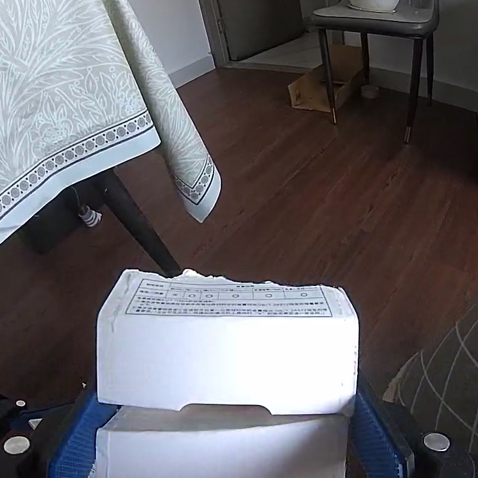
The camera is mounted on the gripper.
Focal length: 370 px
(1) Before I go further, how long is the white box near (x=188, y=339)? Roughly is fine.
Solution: Along its longest axis, the white box near (x=188, y=339) measures 75 mm.
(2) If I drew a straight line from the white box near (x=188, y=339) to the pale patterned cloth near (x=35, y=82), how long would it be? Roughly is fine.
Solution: Straight-line distance, the white box near (x=188, y=339) to the pale patterned cloth near (x=35, y=82): 380 mm.
